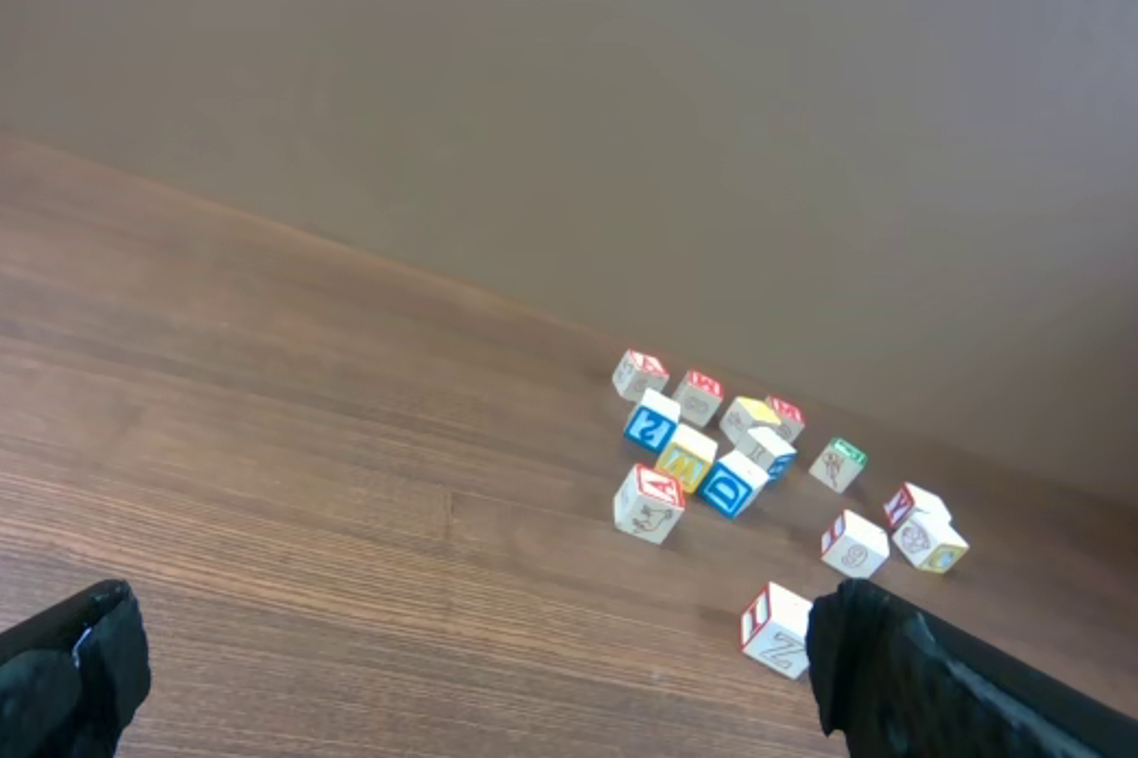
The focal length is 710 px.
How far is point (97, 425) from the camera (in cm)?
33.0
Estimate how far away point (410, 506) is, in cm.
36.7
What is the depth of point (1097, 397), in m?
0.74
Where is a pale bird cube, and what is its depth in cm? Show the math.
Position in the image: (650, 504)
Edge pixels: (617, 492), (682, 517)
Size in the image = √((682 − 617)² + (517 − 492)²) = 70 px
True size ≈ 4.0 cm
Depth = focal length × true size ÷ size in the image = 710 × 4.0 ÷ 70 = 40.6 cm
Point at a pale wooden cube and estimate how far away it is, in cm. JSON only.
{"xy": [642, 373], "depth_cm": 55.4}
